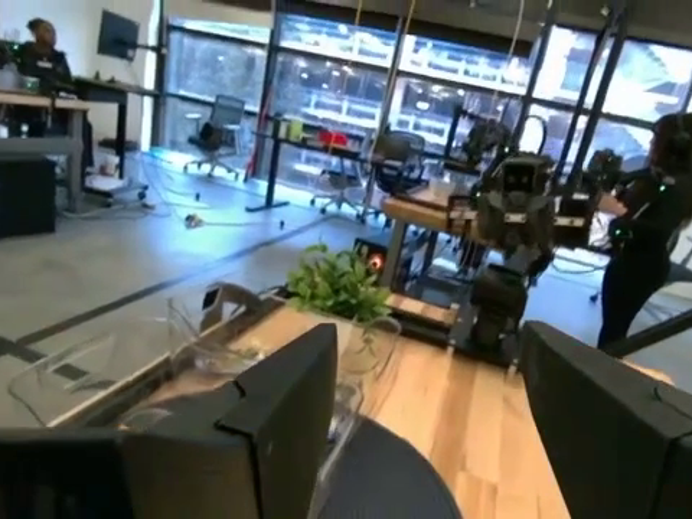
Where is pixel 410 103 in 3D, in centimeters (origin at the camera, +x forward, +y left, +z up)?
(481.2, -67.2, 162.1)

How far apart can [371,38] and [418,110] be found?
87.9 cm

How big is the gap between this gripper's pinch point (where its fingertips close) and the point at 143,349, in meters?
0.499

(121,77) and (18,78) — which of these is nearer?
(18,78)

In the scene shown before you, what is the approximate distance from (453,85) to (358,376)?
455.2 cm

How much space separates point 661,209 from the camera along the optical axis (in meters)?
1.850

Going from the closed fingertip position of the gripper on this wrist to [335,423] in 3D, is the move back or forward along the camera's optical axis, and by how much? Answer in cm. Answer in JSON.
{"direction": "forward", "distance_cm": 44.4}

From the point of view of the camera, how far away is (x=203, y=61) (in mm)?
5323

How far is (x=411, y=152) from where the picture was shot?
4644 mm

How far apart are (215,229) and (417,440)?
3.776 metres

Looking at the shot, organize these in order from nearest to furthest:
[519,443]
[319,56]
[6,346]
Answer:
[519,443]
[6,346]
[319,56]

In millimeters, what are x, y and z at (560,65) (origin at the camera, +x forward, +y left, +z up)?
(4291, -2048, 1857)

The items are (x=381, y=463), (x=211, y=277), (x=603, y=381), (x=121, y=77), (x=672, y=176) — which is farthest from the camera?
(x=121, y=77)

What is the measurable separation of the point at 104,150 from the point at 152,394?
4.468 m

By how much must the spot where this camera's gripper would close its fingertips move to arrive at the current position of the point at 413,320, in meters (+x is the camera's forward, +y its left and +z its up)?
(0.747, -0.105, -0.093)

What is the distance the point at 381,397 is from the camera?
0.629m

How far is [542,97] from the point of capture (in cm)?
437.7

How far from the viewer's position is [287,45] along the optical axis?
506.2cm

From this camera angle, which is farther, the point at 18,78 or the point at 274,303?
the point at 18,78

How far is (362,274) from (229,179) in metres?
5.094

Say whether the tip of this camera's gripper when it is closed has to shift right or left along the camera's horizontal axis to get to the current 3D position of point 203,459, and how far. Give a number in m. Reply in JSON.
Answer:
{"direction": "left", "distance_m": 0.035}

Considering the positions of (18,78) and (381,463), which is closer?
(381,463)

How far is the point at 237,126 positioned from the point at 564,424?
5.630 metres

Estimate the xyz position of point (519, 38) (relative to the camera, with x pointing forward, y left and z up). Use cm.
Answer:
(440.0, -169.0, 215.3)

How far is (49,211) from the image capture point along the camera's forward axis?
3.318 meters

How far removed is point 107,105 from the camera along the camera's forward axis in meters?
4.204

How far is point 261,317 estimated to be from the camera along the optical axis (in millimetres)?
781
